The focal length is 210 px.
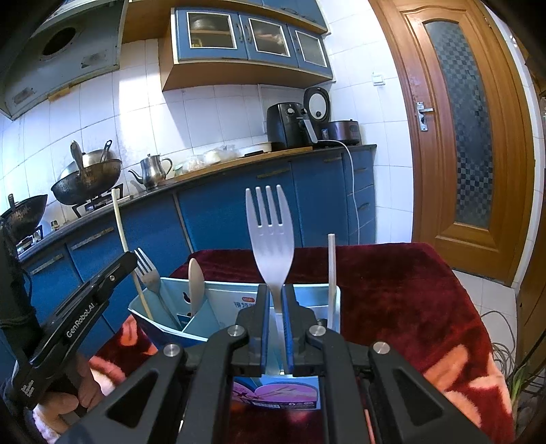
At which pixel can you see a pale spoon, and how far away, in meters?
[195,283], 0.166 meters

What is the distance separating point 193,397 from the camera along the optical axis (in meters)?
0.044

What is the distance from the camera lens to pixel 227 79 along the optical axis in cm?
93.7

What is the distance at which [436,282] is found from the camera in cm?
24.9

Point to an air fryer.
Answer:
(287, 126)

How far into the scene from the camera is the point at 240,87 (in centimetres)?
107.1

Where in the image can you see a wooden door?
(468,137)

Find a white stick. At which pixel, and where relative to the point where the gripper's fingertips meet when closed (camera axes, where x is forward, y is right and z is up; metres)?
(331, 273), offset (0.015, 0.040, 0.010)

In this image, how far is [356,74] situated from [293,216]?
1.120 m

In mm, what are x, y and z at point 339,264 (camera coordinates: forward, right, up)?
(369, 120, -50)

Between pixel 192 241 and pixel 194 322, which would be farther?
pixel 192 241

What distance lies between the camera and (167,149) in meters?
0.921

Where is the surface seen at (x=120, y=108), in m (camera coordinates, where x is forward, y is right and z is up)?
(0.697, -0.777, 0.656)

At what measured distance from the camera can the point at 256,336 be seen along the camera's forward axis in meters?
0.079

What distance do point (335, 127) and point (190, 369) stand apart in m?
1.331

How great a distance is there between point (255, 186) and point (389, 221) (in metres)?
1.074

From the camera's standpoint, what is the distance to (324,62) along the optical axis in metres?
1.053

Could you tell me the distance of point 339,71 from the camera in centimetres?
108.5

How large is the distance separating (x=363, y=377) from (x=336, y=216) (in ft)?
3.492

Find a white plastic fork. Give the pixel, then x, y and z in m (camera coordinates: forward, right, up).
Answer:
(271,239), at (0.137, -0.001, -0.002)

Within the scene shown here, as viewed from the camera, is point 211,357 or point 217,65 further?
point 217,65

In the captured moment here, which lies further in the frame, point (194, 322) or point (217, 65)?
point (217, 65)

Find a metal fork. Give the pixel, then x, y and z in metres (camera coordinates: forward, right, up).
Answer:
[148, 270], at (0.201, -0.138, -0.037)
